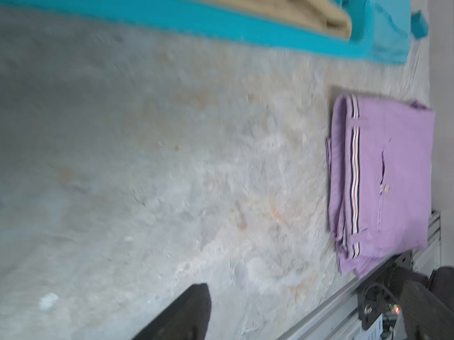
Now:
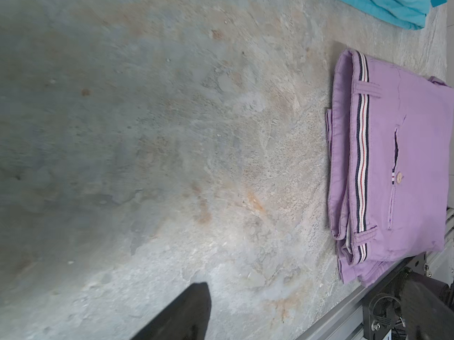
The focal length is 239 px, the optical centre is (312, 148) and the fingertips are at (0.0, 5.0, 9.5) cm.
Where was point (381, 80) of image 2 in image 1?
[369, 114]
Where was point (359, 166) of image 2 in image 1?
[352, 183]
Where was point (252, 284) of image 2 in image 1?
[274, 273]
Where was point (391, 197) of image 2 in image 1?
[379, 204]
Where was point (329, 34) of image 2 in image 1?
[328, 81]
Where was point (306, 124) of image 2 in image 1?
[311, 151]
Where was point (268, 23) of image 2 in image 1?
[284, 82]
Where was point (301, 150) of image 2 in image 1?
[308, 172]
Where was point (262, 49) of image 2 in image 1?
[280, 101]
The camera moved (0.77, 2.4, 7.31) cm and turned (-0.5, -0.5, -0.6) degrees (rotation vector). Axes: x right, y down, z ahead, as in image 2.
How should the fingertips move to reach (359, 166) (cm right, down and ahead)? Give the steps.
Same point in image 1: (352, 183)
Lens distortion: small, but non-square pixels can throw off triangulation
Depth by eye: about 26.4 cm
Right of the camera = (x - centre x) * depth / focal length = (359 - 312) * 26.4 / 239 = 5.2 cm
Down from the camera = (y - centre y) * depth / focal length = (166 - 148) * 26.4 / 239 = 2.0 cm
Offset = (right, down, depth) - fingertips = (5.2, 2.0, 26.4) - (0.0, 5.0, 9.5) = (5.2, -3.0, 16.9) cm
Is that point where the fingertips would close? no
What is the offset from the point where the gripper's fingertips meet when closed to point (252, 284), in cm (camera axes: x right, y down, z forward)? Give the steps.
Same point in image 1: (274, 273)
Lens distortion: small
Corrected for the turn = (274, 273) rotated by (0.5, 0.5, 0.6) degrees = (275, 270)
Disparity in x = 275 - 252 = 23 px
Pixels from centre = 275 - 312 = -37 px
Depth = (focal length * move right - pixels from centre * move ahead) / disparity = (239 * 0.77 - (-37) * 7.31) / 23 = (184.03 - (-270.47)) / 23 = 454.5 / 23 = 19.8 cm
Right of the camera: about -5.0 cm
Down from the camera: about 10.6 cm
Offset = (right, down, depth) - fingertips = (-5.0, 10.6, 19.8) - (0.0, 5.0, 9.5) = (-5.0, 5.6, 10.3) cm
Is that point where the fingertips would close? no
